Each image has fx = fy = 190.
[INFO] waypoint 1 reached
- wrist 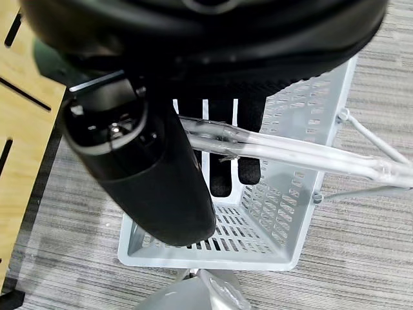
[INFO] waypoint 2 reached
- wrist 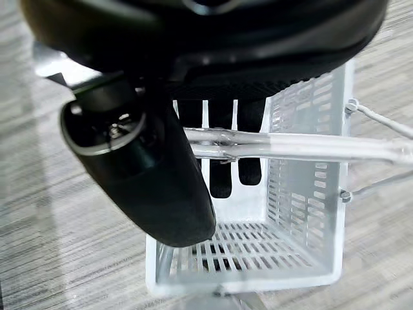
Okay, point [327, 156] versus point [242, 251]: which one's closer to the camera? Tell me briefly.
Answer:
That's point [327, 156].
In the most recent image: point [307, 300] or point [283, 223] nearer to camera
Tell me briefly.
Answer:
Point [283, 223] is nearer the lens.
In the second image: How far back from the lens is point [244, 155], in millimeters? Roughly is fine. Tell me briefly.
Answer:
Depth: 109 mm.
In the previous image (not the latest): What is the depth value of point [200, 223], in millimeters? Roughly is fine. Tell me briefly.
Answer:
Close to 84 mm.
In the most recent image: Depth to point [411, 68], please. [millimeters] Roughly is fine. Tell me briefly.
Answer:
Roughly 690 mm from the viewpoint.
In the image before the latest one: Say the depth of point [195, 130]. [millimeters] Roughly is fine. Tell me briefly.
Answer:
Somewhere near 95 mm.
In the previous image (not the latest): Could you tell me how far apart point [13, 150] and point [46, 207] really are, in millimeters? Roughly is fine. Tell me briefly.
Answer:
Around 218 mm.
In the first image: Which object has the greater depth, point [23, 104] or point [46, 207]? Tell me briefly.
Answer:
Probably point [46, 207].
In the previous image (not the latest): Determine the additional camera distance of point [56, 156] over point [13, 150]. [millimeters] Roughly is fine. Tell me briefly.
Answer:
Estimated 165 mm.
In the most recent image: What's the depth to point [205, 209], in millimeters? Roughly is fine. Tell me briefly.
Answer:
Around 85 mm.
